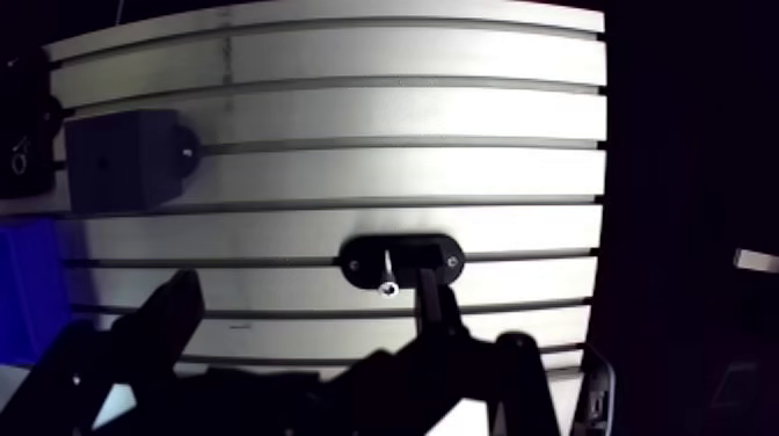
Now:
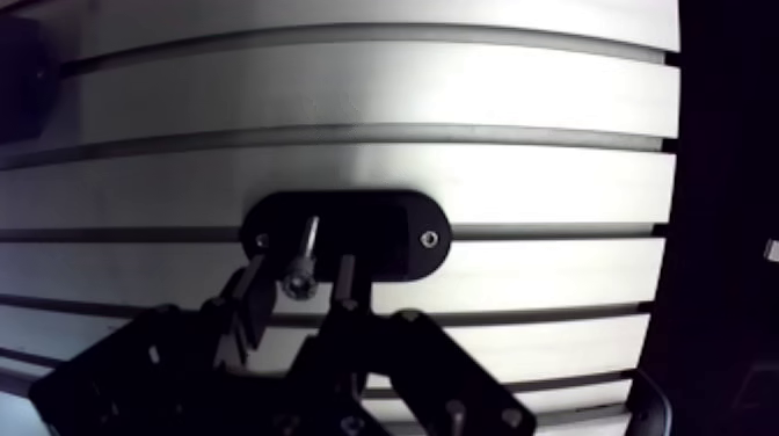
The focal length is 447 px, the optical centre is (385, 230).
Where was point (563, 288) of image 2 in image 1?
[532, 289]
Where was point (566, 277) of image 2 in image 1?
[533, 282]
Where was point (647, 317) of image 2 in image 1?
[588, 307]
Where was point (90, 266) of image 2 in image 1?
[221, 284]
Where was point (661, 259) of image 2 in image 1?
[595, 270]
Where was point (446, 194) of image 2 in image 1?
[461, 235]
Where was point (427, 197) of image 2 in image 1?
[450, 238]
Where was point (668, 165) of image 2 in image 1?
[597, 213]
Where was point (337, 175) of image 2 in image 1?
[398, 226]
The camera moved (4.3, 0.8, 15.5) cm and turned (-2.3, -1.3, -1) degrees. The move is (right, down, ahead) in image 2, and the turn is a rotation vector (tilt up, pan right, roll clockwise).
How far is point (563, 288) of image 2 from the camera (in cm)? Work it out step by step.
Same point in image 1: (532, 289)
Lens distortion: too large to triangulate
Estimated depth ≈ 23.4 cm
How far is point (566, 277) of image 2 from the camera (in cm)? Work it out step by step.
Same point in image 1: (533, 282)
Lens distortion: too large to triangulate
Estimated depth ≈ 23.2 cm
